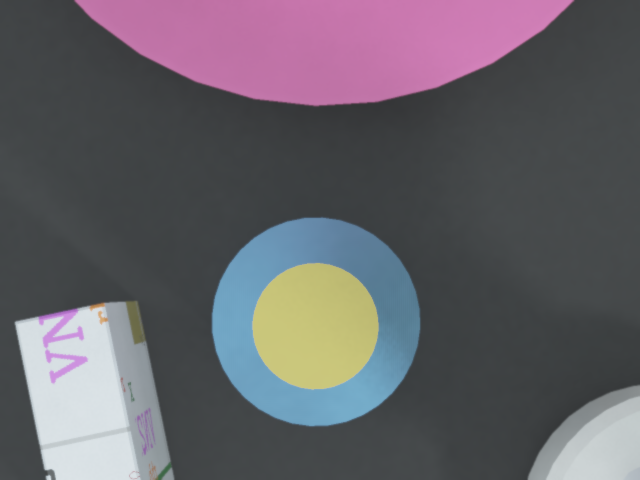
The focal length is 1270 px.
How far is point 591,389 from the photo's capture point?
1.460 ft

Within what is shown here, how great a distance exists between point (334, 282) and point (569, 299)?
0.551ft

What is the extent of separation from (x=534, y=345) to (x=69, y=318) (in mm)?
166

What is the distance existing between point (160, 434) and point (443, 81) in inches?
6.05

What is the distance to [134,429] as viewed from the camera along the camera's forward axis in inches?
15.09

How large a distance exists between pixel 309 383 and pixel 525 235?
0.17 m

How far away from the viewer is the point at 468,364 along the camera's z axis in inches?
17.54

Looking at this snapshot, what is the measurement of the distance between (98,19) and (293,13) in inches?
2.64

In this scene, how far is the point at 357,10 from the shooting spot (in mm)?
441

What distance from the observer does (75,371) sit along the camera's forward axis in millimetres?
376

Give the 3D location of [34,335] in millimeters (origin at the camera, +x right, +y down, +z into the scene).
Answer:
(-85, 28, 376)

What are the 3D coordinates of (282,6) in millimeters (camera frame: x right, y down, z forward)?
(-13, -81, 441)

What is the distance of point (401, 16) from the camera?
43.8 centimetres

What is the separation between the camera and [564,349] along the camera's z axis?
0.45m

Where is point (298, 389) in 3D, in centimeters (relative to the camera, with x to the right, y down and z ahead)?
(-0.6, 3.8, 32.4)

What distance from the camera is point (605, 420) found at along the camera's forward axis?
0.41m

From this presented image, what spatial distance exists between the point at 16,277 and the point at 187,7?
4.42 inches

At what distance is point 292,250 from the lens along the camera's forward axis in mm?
330
